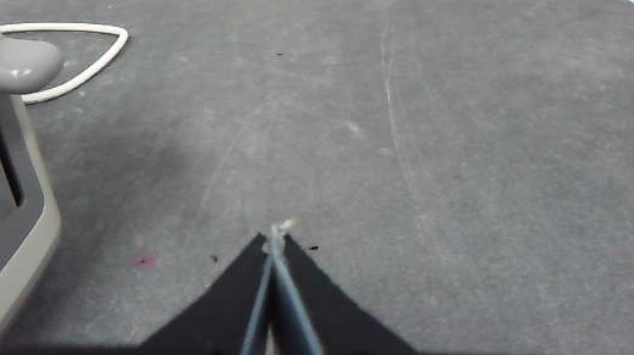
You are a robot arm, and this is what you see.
up or down in the picture so the gripper points at the grey button at [10, 65]
(A) down
(B) up
Answer: B
Where does the grey button at [10, 65] sit laterally compared with the fingertips?
(A) right by 0.095 metres
(B) left by 0.095 metres
Answer: B
How far does the TCP still need to travel forward to reach the level of the grey button at [10, 65]?
(A) 0.215 metres
(B) 0.152 metres
(C) 0.107 metres
(D) 0.076 metres
Answer: D
